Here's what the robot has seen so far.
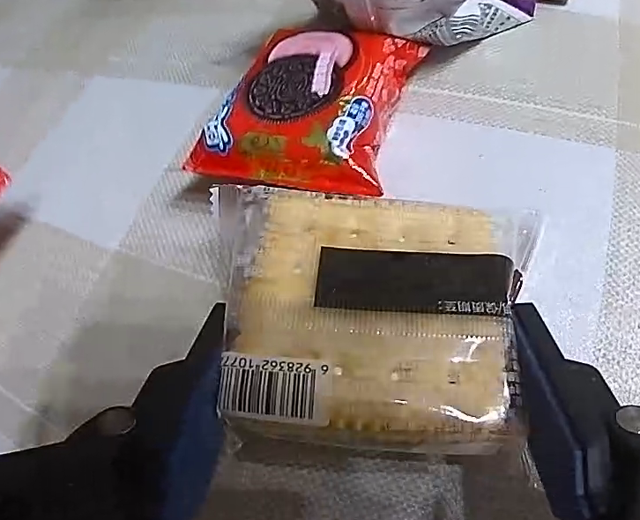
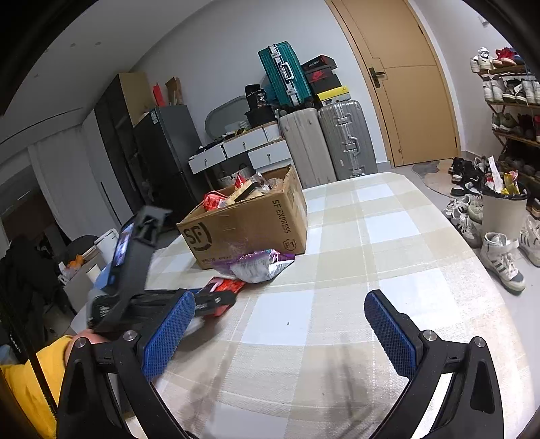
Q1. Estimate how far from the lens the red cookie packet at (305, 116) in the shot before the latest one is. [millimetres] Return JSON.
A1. {"answer_mm": 157}

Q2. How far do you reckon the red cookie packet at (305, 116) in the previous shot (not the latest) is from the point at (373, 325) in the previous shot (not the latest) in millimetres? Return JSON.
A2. {"answer_mm": 76}

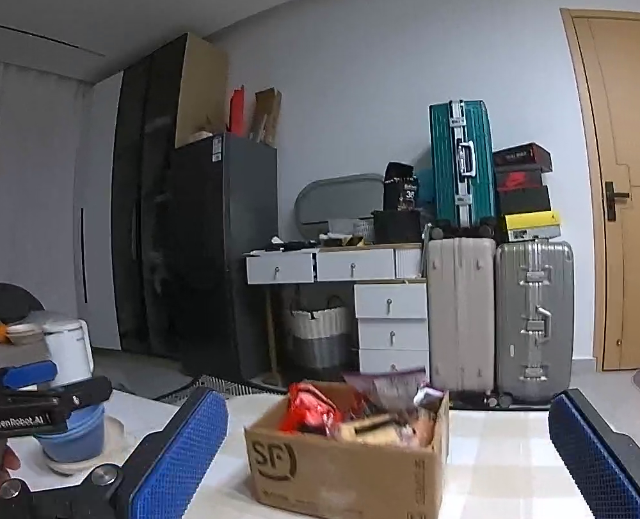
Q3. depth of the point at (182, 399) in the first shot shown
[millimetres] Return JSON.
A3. {"answer_mm": 87}

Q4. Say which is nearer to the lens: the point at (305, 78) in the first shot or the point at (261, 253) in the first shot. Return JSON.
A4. {"answer": "point at (261, 253) in the first shot"}

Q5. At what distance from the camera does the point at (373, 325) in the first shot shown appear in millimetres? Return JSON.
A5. {"answer_mm": 108}

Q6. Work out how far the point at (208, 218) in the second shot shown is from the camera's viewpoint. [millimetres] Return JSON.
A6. {"answer_mm": 327}

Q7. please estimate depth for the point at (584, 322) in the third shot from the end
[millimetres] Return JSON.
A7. {"answer_mm": 138}

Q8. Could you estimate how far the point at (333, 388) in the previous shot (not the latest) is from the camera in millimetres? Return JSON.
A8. {"answer_mm": 139}

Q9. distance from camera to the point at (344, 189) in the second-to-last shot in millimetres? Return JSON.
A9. {"answer_mm": 526}

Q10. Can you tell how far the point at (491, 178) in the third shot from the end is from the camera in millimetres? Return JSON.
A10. {"answer_mm": 169}

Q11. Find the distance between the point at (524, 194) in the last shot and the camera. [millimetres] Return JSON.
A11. {"answer_mm": 1751}

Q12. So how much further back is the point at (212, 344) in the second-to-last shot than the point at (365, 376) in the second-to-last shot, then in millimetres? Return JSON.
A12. {"answer_mm": 87}

